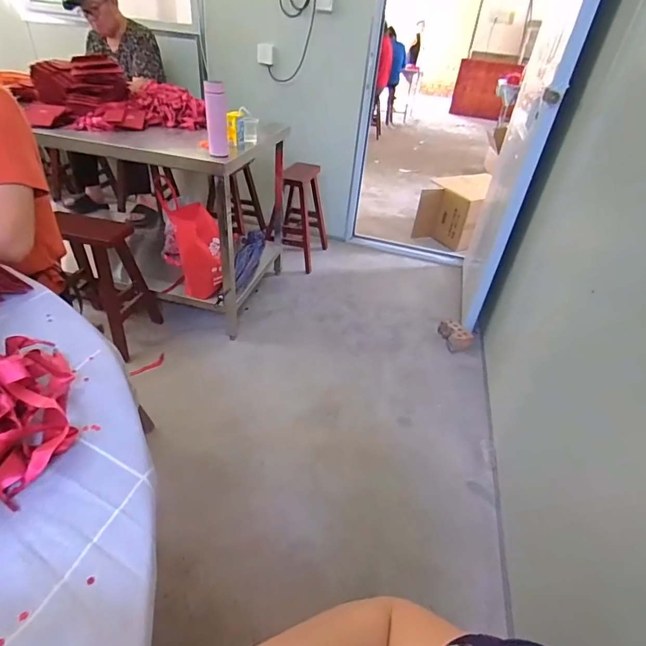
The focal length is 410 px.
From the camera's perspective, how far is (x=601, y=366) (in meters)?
0.832

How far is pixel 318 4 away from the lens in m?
1.928

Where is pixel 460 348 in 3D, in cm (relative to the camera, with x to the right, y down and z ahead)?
(62.7, 11.5, 186.1)

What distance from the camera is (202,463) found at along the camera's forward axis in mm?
1295

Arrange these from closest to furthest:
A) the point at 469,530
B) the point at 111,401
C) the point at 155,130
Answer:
the point at 111,401 < the point at 469,530 < the point at 155,130

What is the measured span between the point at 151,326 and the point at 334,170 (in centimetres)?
137.1

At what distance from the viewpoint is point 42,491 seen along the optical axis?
36.0 cm

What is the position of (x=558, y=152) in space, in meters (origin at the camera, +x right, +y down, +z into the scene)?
(0.792, -0.572, 1.366)

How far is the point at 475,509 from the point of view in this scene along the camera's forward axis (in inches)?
49.23

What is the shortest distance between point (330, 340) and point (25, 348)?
4.946 ft

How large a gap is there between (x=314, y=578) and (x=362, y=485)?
0.292 m

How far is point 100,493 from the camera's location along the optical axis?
364mm

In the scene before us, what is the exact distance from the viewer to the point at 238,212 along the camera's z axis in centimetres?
219.2

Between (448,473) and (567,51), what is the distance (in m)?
1.394

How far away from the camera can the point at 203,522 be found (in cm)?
116.6

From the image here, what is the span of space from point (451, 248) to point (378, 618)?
269.8cm

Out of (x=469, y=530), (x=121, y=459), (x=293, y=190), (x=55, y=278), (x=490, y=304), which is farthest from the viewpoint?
(x=293, y=190)

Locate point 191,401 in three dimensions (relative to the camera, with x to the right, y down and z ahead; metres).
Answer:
(-0.480, 0.286, 1.486)

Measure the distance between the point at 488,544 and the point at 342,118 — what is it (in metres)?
2.085

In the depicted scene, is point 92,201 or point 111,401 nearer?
point 111,401

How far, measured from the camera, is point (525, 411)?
1096 mm

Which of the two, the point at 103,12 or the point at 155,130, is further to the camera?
the point at 103,12

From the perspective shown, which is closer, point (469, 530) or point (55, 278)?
point (55, 278)
